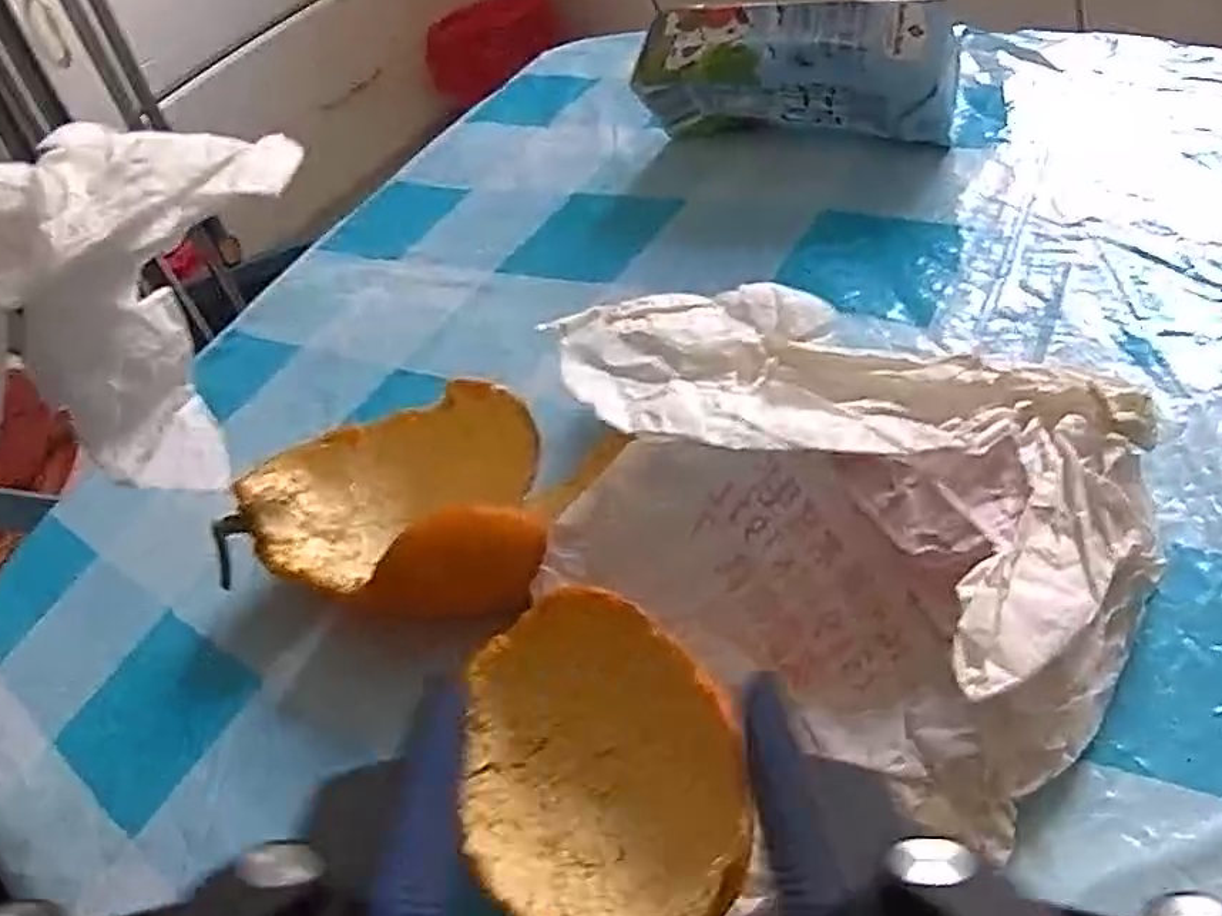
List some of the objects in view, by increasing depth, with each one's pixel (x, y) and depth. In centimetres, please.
crumpled paper bag: [946, 564], 15.1 cm
orange peel: [422, 512], 21.9 cm

